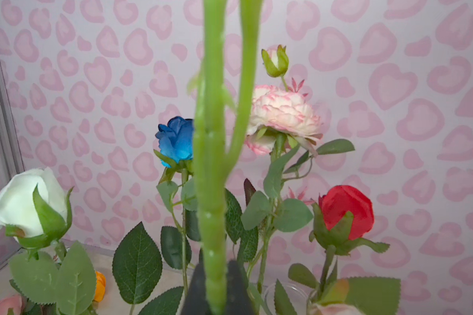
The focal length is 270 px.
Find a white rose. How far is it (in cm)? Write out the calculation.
Pixel: (13, 209)
Opposite edges: (11, 179), (43, 231)
Size in pixels = sqrt((43 - 11)^2 + (231 - 179)^2) = 61 px
Real size ≈ 4.5 cm
Depth = focal length * real size / size in pixels = 270 * 4.5 / 61 = 19.9 cm
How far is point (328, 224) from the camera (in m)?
0.271
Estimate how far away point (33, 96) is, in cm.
68.6
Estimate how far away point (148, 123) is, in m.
0.623
